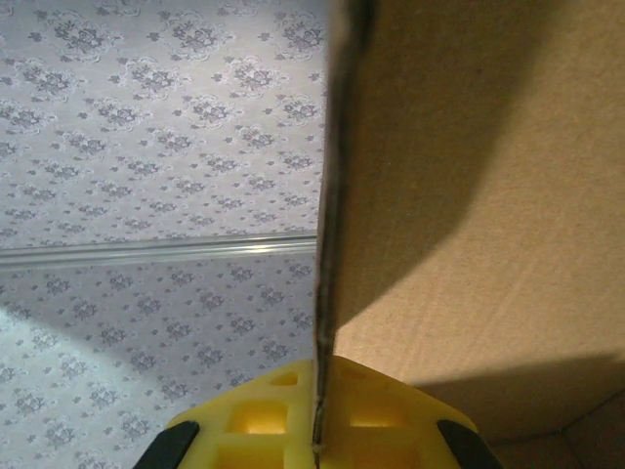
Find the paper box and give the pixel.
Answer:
(469, 195)

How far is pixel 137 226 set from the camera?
78.6cm

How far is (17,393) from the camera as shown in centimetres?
70.4

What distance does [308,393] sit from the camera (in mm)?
73

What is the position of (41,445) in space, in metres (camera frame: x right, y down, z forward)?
(-0.479, 0.369, 0.664)

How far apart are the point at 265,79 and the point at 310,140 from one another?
0.135m

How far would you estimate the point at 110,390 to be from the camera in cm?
71.4

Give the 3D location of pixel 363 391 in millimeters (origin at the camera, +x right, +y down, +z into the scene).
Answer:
(10, 30, 74)

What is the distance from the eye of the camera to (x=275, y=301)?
82.1 centimetres

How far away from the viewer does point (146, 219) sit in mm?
769

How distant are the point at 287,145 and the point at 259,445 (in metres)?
0.595

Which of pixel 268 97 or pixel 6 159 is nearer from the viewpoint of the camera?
pixel 268 97

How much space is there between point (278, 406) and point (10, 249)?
38.28 inches

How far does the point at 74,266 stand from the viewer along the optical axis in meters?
0.834

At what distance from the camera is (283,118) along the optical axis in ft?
1.888

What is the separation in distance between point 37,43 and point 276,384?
1.777 feet

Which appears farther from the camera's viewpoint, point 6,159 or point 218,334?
point 218,334

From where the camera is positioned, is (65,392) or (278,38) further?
(65,392)
